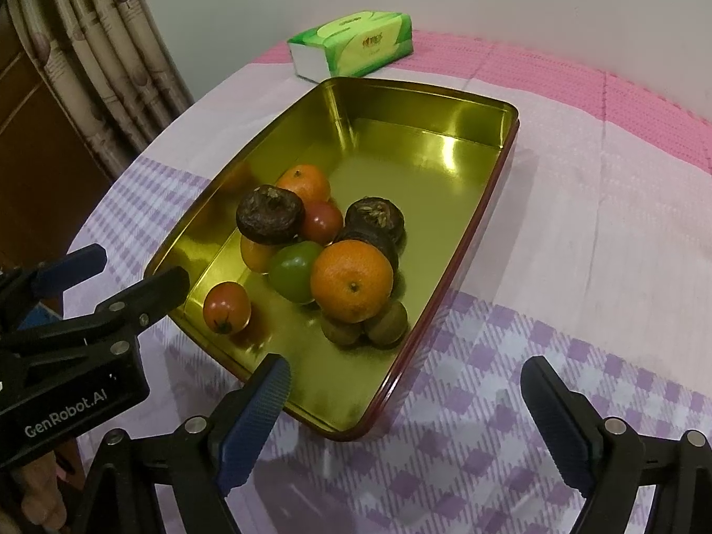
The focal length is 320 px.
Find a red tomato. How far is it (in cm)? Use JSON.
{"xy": [226, 307], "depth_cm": 16.8}
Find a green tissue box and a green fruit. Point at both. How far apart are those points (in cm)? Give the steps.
Green tissue box: pixel (353, 43), depth ~ 30.1 cm
Green fruit: pixel (293, 271), depth ~ 17.3 cm
Gap across the image ~ 25.9 cm
Depth gap = 30.1 - 17.3 = 12.8 cm
Straight-line distance = sqrt(gap across the image**2 + depth gap**2) = sqrt(25.9**2 + 12.8**2) = 28.9 cm
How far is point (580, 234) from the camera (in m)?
0.200
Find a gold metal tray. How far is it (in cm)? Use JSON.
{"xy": [429, 124], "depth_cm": 25.7}
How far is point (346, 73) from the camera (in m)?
0.323
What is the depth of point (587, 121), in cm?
26.3
